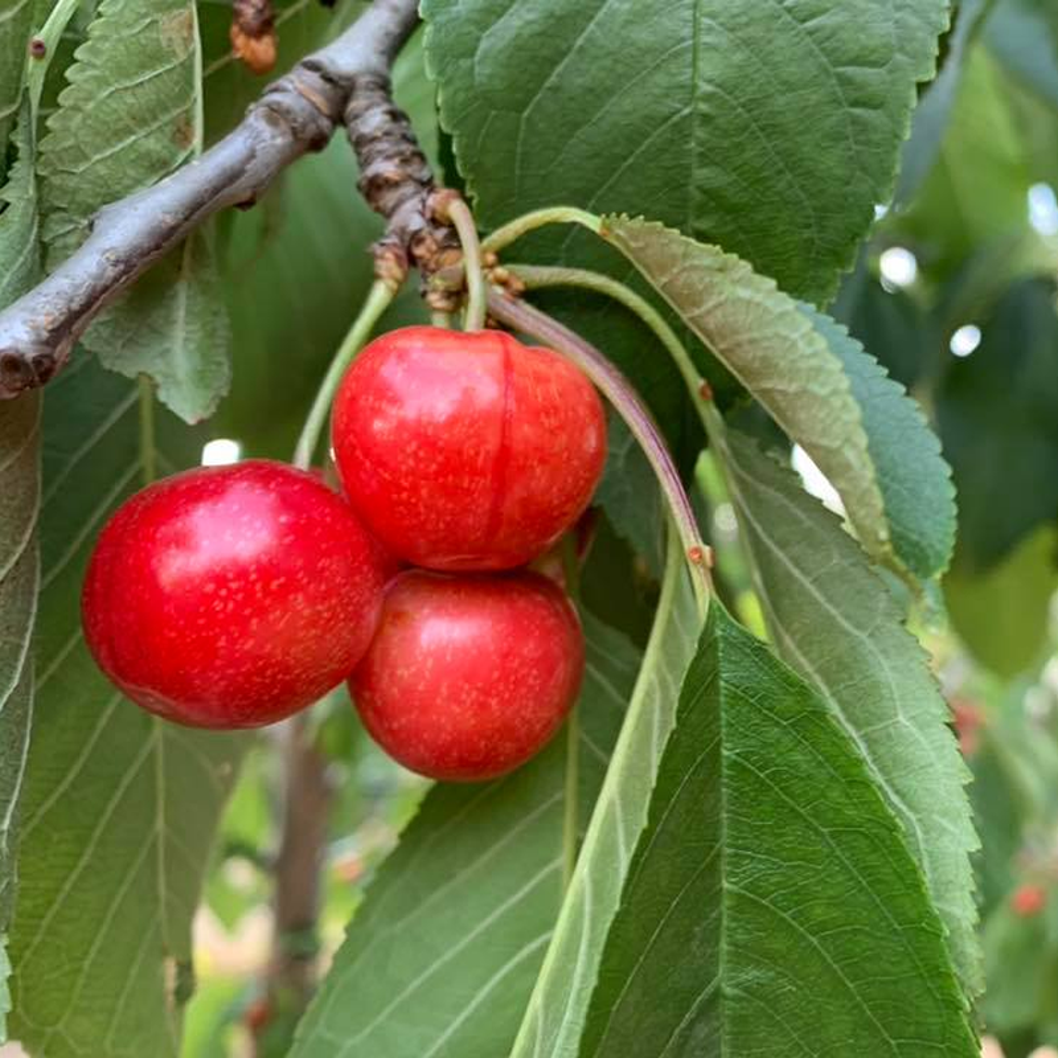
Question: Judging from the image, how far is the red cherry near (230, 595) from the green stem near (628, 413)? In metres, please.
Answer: Somewhere around 0.034 m.

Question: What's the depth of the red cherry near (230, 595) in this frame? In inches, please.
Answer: About 6.8 in from the camera.

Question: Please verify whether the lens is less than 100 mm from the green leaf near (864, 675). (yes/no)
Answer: No.

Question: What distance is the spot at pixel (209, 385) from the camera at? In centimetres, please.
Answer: The camera is 18.7 cm from the spot at pixel (209, 385).

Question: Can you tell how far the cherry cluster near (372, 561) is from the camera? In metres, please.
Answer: Depth: 0.180 m.

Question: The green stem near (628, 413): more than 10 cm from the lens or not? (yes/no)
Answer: Yes.

